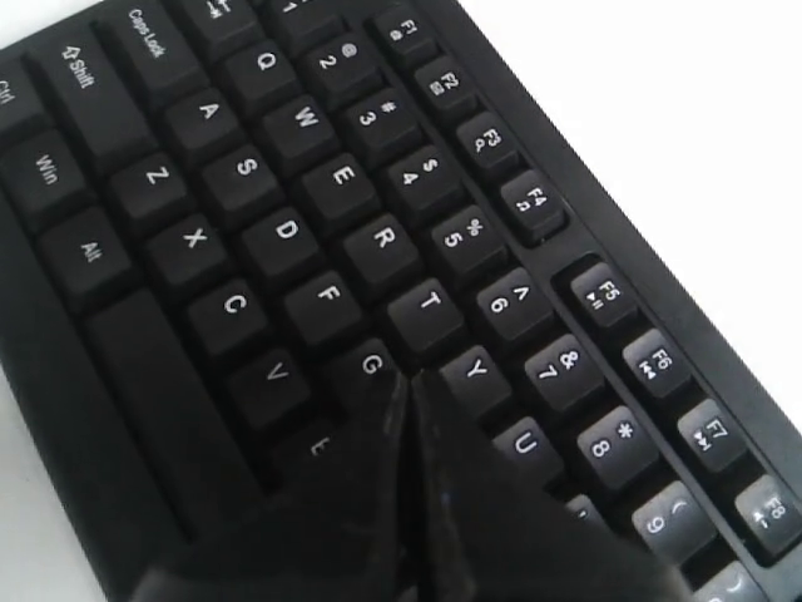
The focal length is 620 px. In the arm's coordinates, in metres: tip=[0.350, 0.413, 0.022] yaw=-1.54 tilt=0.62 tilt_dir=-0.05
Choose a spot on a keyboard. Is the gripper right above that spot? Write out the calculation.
Keyboard: at (271, 201)
Going straight down, the gripper lands at: (402, 449)
Offset right in the image ≈ -0.031 m
Offset up in the image ≈ 0.057 m
Image right, in the arm's axes = (cos(yaw), sin(yaw)) = (cos(-1.54), sin(-1.54)) = (0.031, -1.000)
Image up, in the arm's axes = (-sin(yaw), cos(yaw)) = (1.000, 0.031)
Move = offset right × image right + offset up × image up = -0.031 × (0.031, -1.000) + 0.057 × (1.000, 0.031) = (0.056, 0.033) m
New position = tip + move = (0.350, 0.413) + (0.056, 0.033) = (0.406, 0.446) m
Length of the move = √(0.056² + 0.033²) = 0.065 m
Lined up (within 0.02 m)? 0.065 ≥ 0.02, so no
